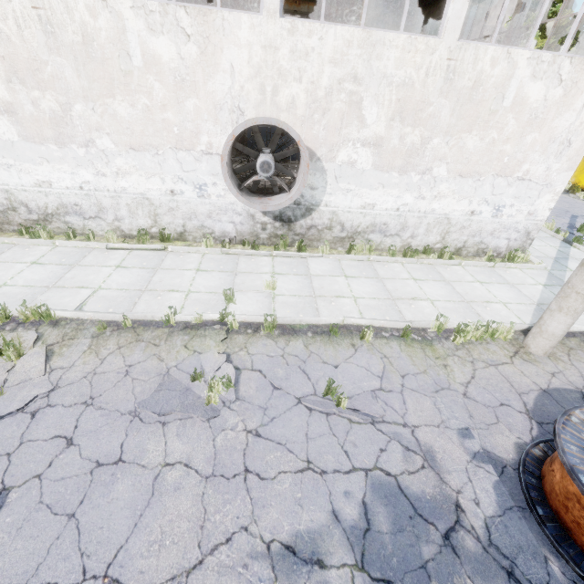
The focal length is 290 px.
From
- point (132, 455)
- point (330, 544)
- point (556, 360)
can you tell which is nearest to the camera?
point (330, 544)

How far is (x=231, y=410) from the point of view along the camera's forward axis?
4.44 m

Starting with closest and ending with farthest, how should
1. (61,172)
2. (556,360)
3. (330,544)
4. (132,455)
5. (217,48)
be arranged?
(330,544)
(132,455)
(556,360)
(217,48)
(61,172)

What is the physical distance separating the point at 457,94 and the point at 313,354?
291 inches

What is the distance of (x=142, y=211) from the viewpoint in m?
8.42

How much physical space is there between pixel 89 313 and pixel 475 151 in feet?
33.8

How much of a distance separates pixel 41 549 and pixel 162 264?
5.96 m

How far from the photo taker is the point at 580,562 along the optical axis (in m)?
3.23

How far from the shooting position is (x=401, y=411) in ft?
15.4

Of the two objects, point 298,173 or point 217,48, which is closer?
point 217,48

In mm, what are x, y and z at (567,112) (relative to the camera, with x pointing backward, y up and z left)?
(-7684, 4718, -7239)

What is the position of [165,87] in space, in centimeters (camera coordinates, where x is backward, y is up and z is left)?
(-684, 480, 296)

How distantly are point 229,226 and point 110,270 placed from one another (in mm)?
3379

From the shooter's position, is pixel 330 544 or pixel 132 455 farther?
pixel 132 455

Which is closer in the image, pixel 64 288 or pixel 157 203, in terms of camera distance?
pixel 64 288

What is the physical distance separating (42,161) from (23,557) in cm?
848

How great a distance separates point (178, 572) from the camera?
2918mm

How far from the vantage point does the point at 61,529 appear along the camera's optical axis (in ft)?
10.2

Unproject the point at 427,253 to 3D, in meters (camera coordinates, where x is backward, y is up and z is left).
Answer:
(-9.67, 1.28, -4.49)

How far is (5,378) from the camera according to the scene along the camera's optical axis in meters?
4.55

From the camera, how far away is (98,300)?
6.31 meters

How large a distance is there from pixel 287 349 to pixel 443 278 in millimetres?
5522

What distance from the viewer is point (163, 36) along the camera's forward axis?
6348 mm
